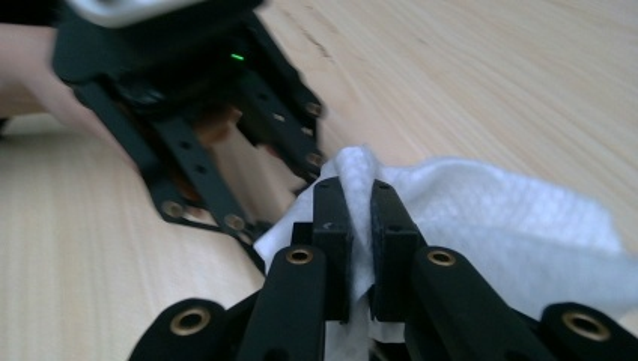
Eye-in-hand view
Prompt: Report the depth value at the point at (106, 152). Answer in cm. Round it.
Response: 23 centimetres.

Prompt: 40 centimetres — is the point at (60, 152) closer than that to the camera?
Response: Yep.

Prompt: For my depth test, please say which of the point at (381, 229) and the point at (29, 312) is the farther object.
Response: The point at (29, 312).

Prompt: What's the camera depth reading for the point at (146, 51)? Answer in cm. Round it.
Response: 11 centimetres.

